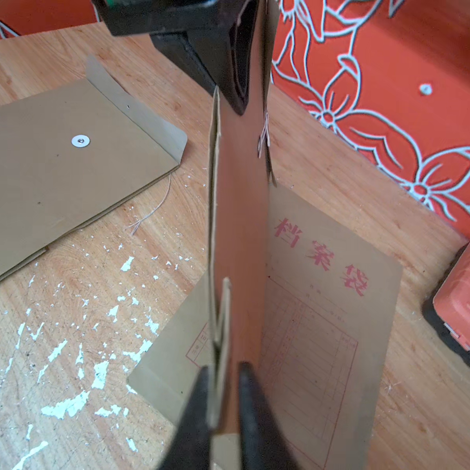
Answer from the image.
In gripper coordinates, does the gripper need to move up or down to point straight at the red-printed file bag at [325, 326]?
For pointing at the red-printed file bag at [325, 326], the required vertical shift in the tool frame is down.
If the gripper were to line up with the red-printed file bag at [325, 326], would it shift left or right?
In the photo, the red-printed file bag at [325, 326] is found to the right of the gripper.
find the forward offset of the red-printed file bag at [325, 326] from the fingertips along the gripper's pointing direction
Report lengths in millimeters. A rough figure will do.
Along where the gripper points, the separation between its tips and the red-printed file bag at [325, 326] is 184 mm.
